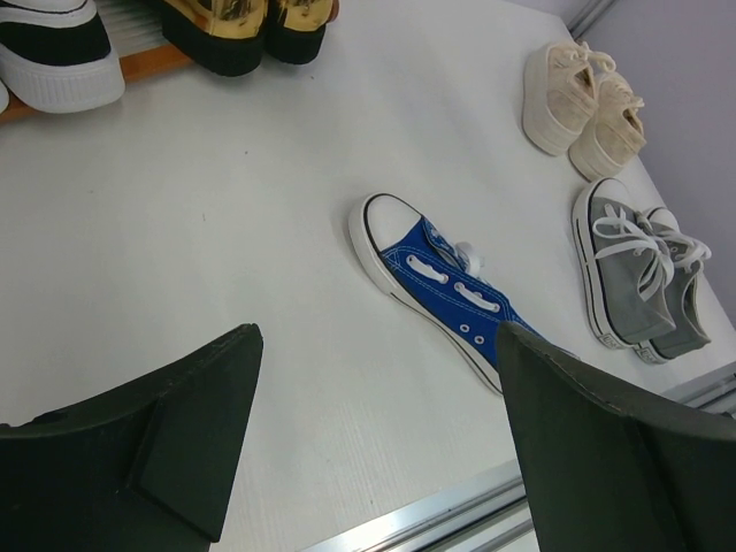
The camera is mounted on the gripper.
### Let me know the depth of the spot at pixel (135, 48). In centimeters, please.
41.3 centimeters

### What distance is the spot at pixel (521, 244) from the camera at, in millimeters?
553 millimeters

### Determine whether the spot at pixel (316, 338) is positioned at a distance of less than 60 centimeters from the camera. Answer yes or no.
Yes

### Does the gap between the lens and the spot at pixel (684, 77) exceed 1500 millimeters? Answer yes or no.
No

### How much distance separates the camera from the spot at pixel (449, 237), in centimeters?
50.3 centimeters

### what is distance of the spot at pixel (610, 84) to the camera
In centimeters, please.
67.6 centimeters

